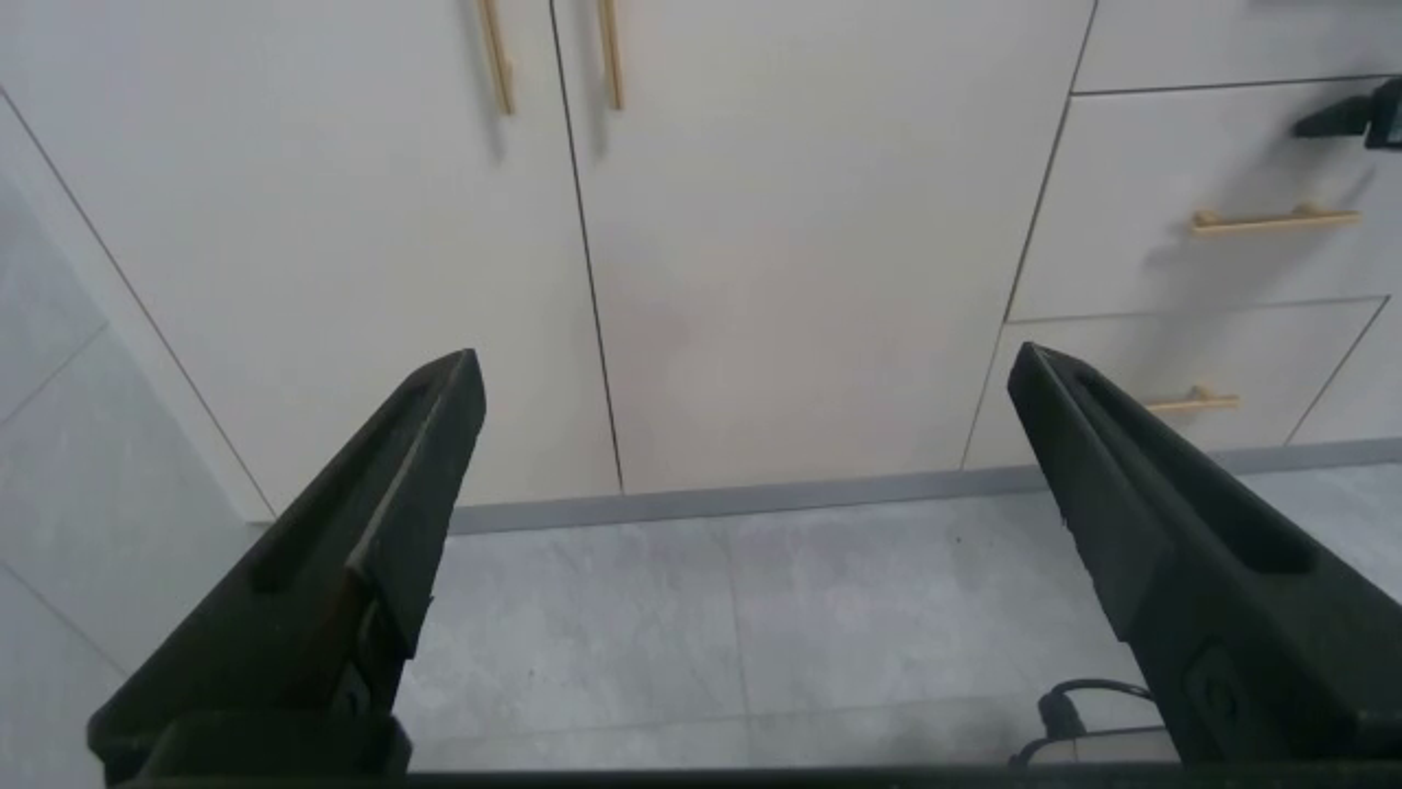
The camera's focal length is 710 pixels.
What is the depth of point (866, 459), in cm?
81.7
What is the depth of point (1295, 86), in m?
0.57
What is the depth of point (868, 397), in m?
0.75
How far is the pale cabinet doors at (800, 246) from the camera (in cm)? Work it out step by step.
True span ≈ 38.9 cm
Edge pixels: (590, 246), (1021, 246)
Span in the image = 1021 - 590 = 431 px
Depth = focal length × true span / span in the image = 710 × 38.9 / 431 = 64.1 cm
